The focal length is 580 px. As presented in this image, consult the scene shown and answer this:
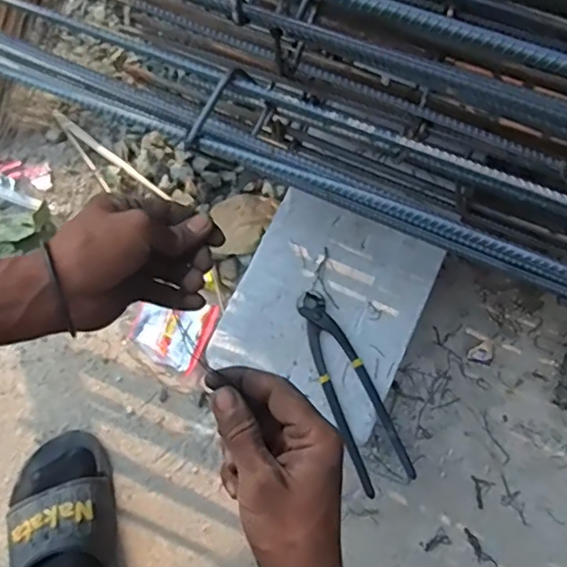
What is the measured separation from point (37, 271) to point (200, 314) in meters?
0.378

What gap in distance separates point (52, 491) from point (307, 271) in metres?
0.360

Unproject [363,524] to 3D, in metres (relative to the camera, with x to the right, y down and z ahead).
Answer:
(0.087, 0.263, 0.633)

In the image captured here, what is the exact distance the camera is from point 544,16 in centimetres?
42.9

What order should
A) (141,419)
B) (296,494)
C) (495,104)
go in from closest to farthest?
1. (296,494)
2. (495,104)
3. (141,419)

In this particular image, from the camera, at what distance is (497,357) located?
69.4cm

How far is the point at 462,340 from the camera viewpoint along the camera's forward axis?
704 mm

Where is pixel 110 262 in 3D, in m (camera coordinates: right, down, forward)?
(-0.104, -0.013, 0.349)

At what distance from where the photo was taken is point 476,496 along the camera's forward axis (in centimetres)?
64.0

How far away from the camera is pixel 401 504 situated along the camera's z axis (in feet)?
2.091

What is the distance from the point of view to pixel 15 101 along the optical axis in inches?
33.12

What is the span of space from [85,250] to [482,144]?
32.9 cm

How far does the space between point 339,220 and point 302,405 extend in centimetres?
35.7

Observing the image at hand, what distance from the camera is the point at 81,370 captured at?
70.5cm

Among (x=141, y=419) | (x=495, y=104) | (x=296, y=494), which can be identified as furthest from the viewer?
(x=141, y=419)

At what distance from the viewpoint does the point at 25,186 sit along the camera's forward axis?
799 mm

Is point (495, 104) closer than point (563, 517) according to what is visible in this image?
Yes

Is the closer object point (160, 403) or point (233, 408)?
point (233, 408)

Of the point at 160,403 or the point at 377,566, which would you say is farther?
the point at 160,403

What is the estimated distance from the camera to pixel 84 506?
23.54 inches

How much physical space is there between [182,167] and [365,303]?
30.9cm

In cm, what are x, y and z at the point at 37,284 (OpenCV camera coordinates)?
(-14.1, 0.0, 33.1)

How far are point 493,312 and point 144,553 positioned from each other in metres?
0.491
